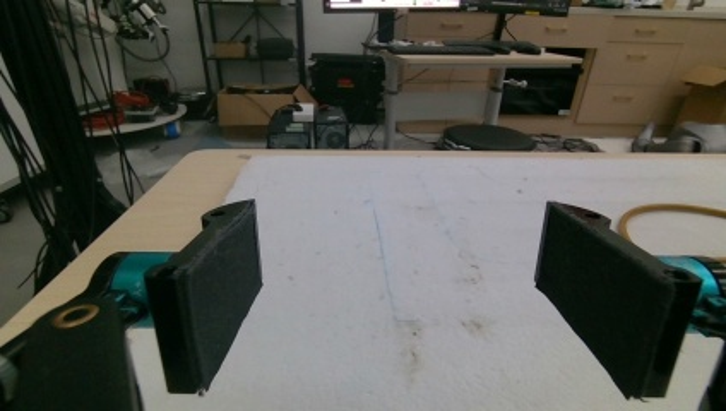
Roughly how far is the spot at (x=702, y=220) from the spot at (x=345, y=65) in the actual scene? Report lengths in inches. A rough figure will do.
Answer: roughly 104 inches
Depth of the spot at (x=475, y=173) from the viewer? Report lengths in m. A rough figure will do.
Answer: Estimated at 0.40 meters.
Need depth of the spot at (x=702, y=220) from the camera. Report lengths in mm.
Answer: It's 319 millimeters away.
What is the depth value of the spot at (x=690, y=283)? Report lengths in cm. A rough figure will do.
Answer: The depth is 6 centimeters.
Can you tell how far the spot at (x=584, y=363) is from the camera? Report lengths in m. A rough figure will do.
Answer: About 0.18 meters from the camera.
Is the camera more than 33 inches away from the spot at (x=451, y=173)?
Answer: no
